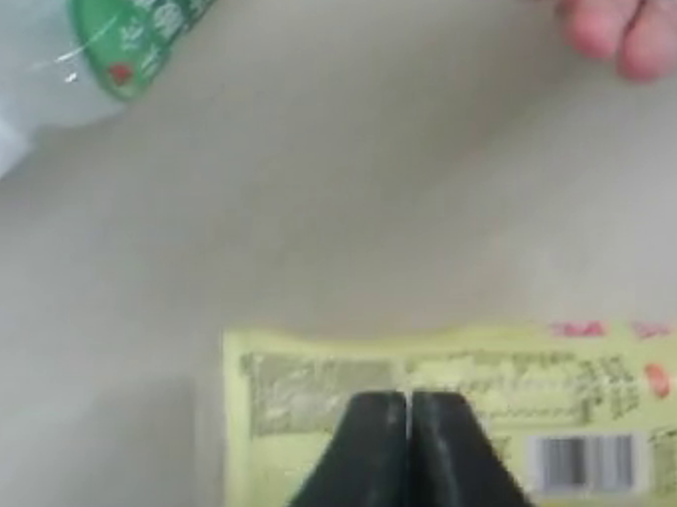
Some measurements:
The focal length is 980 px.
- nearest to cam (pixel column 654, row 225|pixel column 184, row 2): Pixel column 184, row 2.
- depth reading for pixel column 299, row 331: 33.1 cm.
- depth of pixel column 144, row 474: 32.0 cm.
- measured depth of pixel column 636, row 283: 35.3 cm.
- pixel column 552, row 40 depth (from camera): 35.4 cm.
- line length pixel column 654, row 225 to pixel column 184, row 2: 18.8 cm.
